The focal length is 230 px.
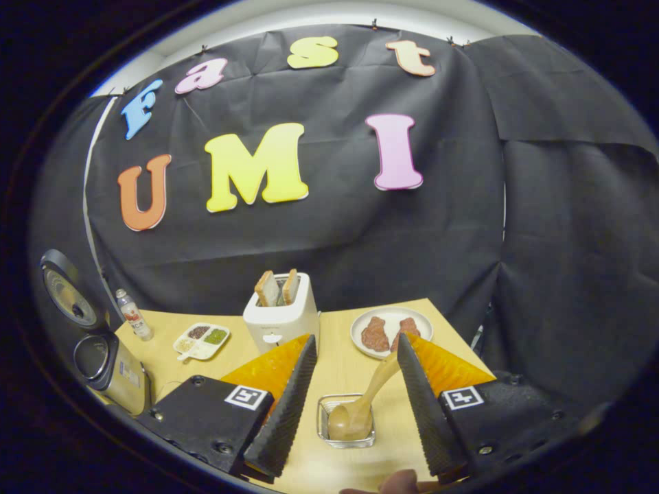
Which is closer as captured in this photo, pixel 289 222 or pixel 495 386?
pixel 495 386

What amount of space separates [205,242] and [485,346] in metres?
1.374

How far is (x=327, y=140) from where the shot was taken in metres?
0.653

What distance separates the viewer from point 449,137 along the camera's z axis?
2.100 ft

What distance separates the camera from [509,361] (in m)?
0.631

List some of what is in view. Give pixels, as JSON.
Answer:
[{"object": "small clear square dish", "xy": [360, 443]}]

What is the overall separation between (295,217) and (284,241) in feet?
0.307

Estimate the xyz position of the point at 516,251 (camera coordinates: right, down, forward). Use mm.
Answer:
(751, 15, 657)

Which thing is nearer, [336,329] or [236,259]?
[336,329]

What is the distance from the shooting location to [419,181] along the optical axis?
0.681m

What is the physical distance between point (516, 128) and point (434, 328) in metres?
0.928

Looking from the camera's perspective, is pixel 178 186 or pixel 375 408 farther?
pixel 178 186

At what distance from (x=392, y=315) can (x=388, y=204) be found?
399mm

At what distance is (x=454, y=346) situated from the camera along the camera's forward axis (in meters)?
0.396

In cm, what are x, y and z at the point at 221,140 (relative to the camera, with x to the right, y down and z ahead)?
(-39.6, -42.6, 63.0)

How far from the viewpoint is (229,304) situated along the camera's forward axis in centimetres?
75.0

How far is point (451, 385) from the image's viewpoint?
68 mm

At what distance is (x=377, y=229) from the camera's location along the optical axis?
0.717 meters
